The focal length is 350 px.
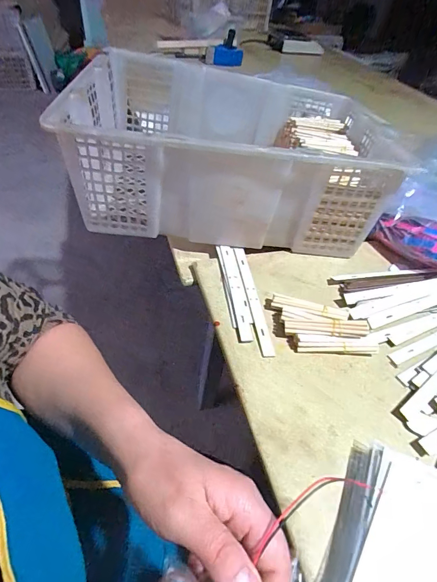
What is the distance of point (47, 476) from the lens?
0.297m

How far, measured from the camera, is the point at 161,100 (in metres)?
0.691

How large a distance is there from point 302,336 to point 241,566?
276 millimetres

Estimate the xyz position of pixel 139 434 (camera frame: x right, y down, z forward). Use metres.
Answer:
(-0.057, 0.103, 0.255)

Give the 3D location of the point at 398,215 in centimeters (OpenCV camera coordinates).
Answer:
(30.0, -12.6, 58.9)

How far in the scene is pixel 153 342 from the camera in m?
0.659

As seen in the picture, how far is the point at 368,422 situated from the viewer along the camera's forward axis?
0.383m

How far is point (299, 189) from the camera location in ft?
1.570

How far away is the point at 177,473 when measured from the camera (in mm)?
222

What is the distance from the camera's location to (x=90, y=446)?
0.298 meters

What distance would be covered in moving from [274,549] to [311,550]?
4.53 inches

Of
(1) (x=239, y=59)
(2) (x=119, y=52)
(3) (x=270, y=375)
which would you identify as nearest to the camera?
(3) (x=270, y=375)

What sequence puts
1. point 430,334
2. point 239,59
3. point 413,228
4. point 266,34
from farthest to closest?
point 266,34 → point 239,59 → point 413,228 → point 430,334

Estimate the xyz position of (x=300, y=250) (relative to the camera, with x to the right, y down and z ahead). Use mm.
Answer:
(130, -65, 564)

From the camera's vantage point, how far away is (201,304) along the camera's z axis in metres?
0.620

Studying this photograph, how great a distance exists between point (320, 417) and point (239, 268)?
0.777ft

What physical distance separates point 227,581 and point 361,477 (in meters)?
0.191

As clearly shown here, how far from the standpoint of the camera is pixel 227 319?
46.0 cm

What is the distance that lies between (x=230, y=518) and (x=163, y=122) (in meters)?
0.694

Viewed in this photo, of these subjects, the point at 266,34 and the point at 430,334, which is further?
the point at 266,34

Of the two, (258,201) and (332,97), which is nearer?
(258,201)

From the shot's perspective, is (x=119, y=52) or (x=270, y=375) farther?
(x=119, y=52)

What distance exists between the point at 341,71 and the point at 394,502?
1.690 meters
